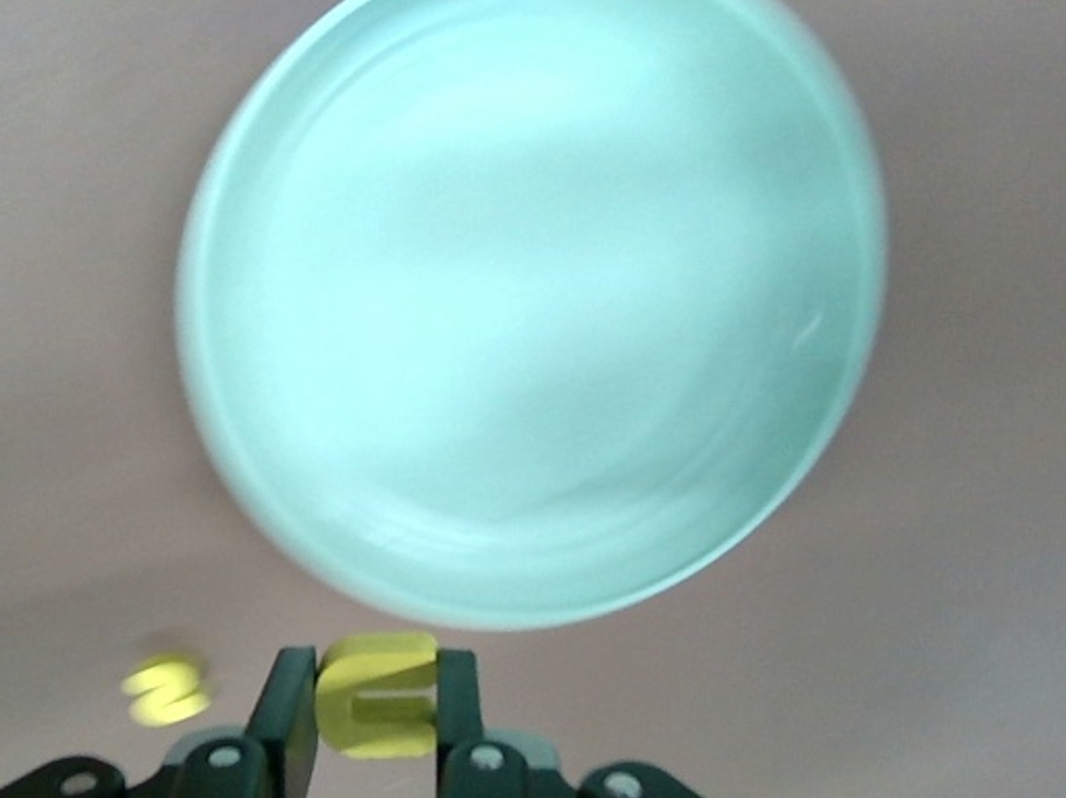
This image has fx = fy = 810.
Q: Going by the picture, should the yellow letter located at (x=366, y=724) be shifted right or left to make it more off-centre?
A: left
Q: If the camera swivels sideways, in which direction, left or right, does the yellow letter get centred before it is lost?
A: left
